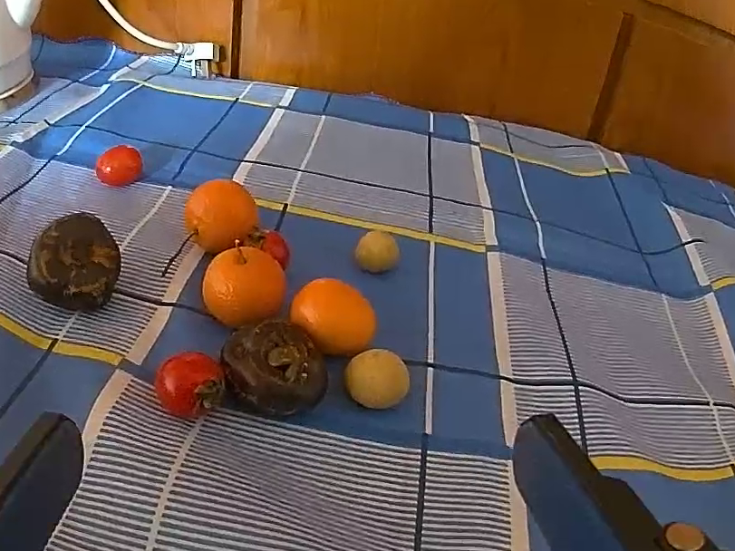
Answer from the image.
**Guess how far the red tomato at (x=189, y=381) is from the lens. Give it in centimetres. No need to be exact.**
It's about 21 cm away.

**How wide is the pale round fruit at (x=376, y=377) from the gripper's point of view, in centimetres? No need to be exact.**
About 3 cm.

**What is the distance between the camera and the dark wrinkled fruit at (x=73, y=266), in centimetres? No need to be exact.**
Its depth is about 25 cm.

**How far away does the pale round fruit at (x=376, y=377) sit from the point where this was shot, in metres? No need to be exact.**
Estimated at 0.23 m.

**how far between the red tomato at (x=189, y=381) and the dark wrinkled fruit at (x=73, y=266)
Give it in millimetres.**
Looks like 88 mm.

